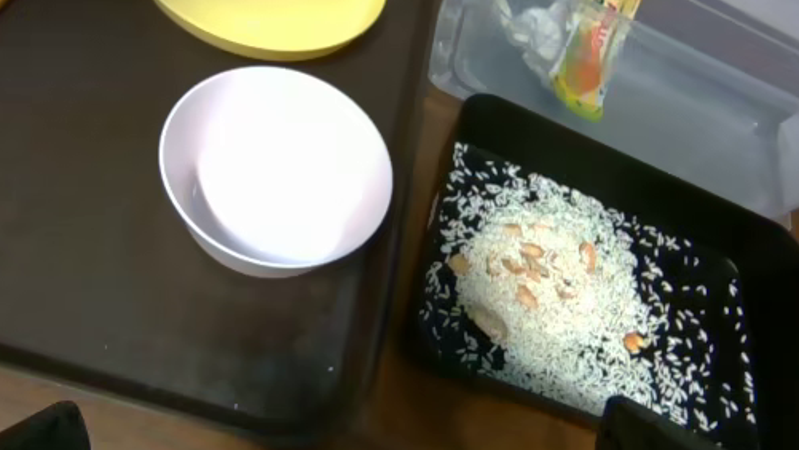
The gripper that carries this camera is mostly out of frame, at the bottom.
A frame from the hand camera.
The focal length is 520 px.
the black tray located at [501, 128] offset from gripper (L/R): Right: 12 cm.
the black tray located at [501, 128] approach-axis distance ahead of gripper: 29 cm.
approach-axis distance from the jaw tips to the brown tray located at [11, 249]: 16 cm.
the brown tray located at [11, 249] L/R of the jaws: Left.
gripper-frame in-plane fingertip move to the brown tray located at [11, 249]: Left: 16 cm; down: 3 cm.
